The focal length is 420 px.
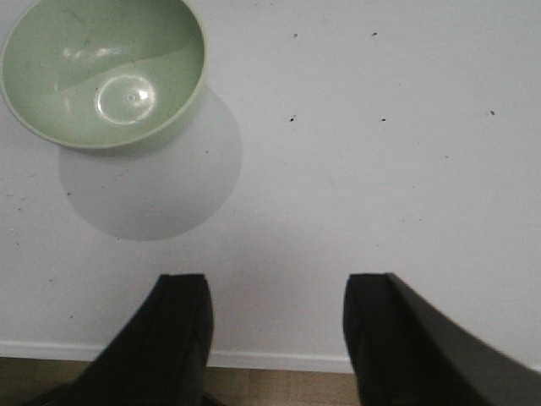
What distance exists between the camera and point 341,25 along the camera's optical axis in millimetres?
361

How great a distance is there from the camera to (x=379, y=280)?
0.107 m

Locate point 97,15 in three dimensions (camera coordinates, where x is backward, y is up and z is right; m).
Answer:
(-0.332, 0.140, -0.134)

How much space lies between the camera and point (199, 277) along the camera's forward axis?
0.109 m

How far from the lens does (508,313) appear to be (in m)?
0.285

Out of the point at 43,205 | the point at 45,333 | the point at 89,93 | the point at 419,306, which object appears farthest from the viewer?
the point at 89,93

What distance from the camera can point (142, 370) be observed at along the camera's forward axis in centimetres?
7.8

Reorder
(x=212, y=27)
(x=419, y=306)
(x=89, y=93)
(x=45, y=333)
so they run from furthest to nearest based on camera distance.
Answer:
(x=212, y=27) → (x=89, y=93) → (x=45, y=333) → (x=419, y=306)

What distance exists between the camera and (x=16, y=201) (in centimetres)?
30.3

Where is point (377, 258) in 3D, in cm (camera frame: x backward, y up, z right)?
(-29.5, -4.6, 7.8)

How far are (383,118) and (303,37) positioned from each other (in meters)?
0.099

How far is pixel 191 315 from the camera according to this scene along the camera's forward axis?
0.306ft

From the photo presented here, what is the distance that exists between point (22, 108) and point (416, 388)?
0.957 feet

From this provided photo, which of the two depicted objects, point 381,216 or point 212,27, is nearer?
point 381,216

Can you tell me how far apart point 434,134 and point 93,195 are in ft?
0.866

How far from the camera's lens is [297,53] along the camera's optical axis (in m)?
0.351

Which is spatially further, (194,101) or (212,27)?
(212,27)

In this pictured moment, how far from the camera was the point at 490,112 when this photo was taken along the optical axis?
0.336m

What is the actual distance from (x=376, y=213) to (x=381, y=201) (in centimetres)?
1.0

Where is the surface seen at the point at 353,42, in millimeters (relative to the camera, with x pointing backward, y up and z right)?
(-356, 128, 73)

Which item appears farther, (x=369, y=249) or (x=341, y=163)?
(x=341, y=163)

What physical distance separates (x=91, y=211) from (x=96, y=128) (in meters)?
0.068

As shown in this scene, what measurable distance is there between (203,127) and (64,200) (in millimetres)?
114
